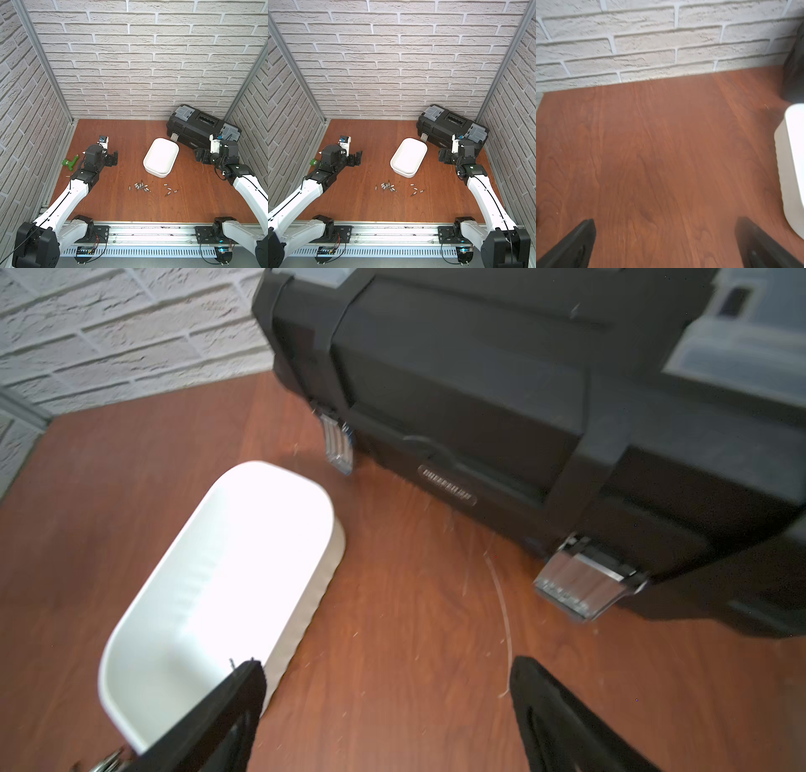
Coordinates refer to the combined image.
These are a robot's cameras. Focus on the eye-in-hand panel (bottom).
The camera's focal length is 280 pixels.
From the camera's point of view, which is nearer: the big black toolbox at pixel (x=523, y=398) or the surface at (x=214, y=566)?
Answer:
the big black toolbox at pixel (x=523, y=398)
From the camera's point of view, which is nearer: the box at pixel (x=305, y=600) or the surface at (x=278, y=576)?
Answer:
the box at pixel (x=305, y=600)
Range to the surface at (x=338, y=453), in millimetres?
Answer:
322 millimetres
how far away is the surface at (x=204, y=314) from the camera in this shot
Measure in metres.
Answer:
0.423 metres
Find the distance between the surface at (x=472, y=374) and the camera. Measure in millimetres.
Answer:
142 millimetres
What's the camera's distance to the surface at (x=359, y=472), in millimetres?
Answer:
347 millimetres
